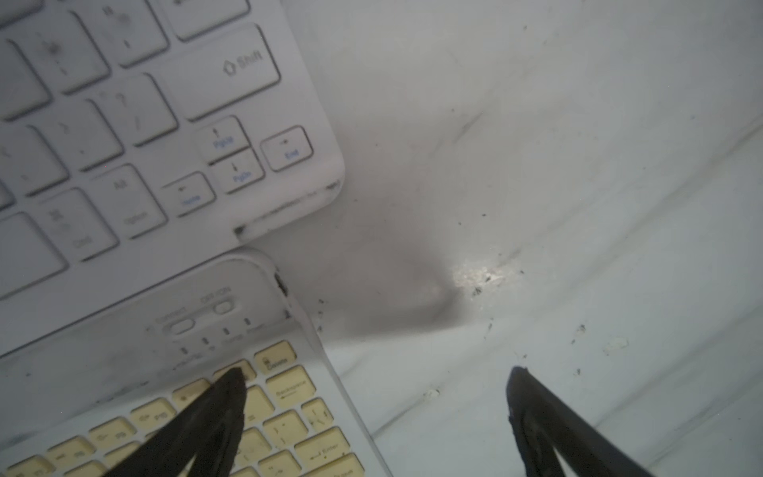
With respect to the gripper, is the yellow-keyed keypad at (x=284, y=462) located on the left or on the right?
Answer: My answer: left.
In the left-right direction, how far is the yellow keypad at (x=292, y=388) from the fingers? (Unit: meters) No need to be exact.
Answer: Around 0.04 meters left.
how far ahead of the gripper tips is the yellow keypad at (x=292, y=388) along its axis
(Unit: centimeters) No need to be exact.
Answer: 1 centimeter along the approach axis.
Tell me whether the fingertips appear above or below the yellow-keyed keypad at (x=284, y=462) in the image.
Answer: The fingertips appear above the yellow-keyed keypad at (x=284, y=462) in the image.
